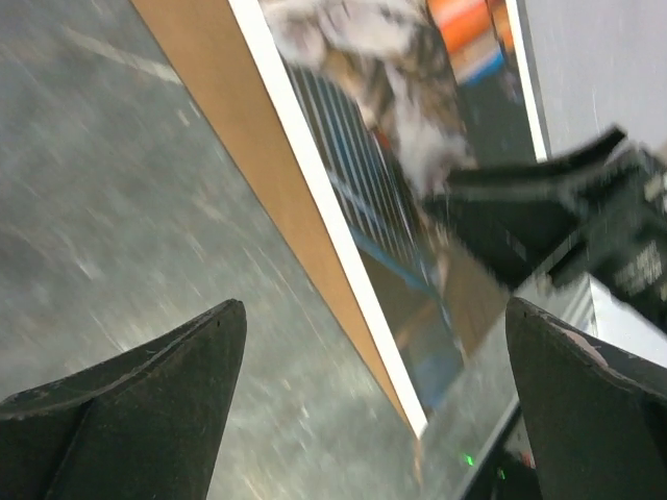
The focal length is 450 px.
Who is nearer to the camera, point column 394, row 147 or point column 604, row 405?
=> Point column 604, row 405.
Who is nearer to the camera, point column 523, row 255 or point column 438, row 151?
=> Point column 523, row 255.
Who is nearer to the camera, point column 397, row 215 or point column 265, row 310?
=> Point column 265, row 310.
Camera distance of point column 277, row 64?
=> 23.8 centimeters.
How far is point column 438, row 151 away from point column 394, row 147?
=> 5.0 centimeters.
How distant is point column 397, row 215 from point column 523, row 255?
=> 9.1 centimeters.
